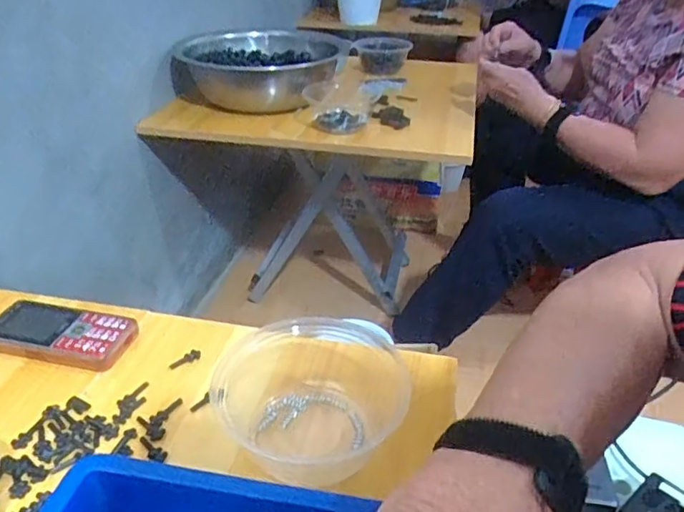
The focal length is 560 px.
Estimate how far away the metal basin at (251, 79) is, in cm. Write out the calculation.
Edges: (172, 57), (347, 57)
Actual size ~ 35.3 cm
Size in the image = 347 - 172 = 175 px
Distance = focal length * actual size / size in the image = 560 * 35.3 / 175 = 113.0 cm
